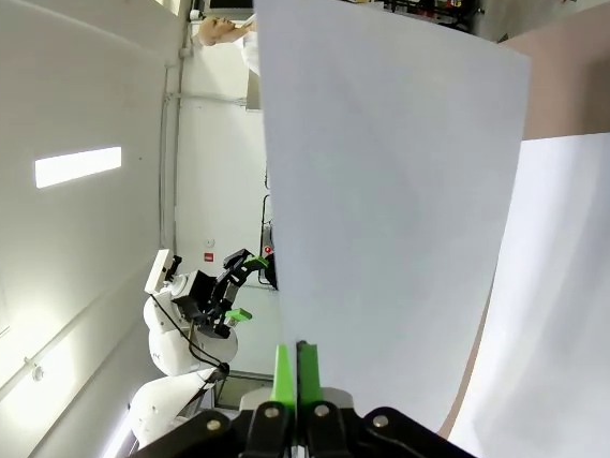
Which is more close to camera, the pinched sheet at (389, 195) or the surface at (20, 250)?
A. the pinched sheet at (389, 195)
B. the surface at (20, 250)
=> A.
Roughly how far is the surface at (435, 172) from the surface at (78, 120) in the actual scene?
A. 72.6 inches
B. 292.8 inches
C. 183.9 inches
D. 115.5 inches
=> D.
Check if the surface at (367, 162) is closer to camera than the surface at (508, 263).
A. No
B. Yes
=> B.
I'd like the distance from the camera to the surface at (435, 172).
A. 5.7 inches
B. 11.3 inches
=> A.
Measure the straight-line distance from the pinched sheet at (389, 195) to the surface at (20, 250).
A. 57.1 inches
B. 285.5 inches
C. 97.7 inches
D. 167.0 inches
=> C.
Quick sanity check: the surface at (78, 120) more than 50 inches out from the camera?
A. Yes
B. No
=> A.
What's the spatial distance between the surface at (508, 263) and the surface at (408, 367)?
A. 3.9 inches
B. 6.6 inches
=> B.
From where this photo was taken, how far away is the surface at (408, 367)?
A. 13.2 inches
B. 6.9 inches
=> B.
